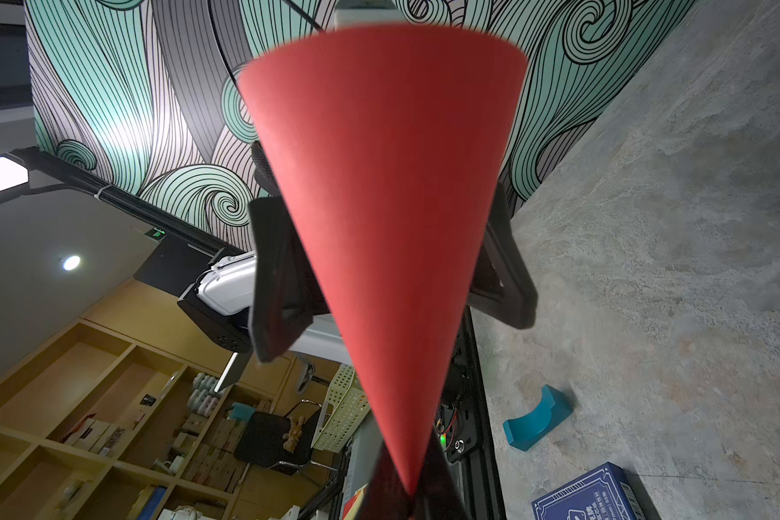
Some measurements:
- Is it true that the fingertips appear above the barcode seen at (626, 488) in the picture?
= Yes.
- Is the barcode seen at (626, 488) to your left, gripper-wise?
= No.
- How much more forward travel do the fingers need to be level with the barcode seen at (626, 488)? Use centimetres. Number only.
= 7
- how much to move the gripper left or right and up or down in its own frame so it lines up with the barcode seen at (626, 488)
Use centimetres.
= right: 18, then down: 17
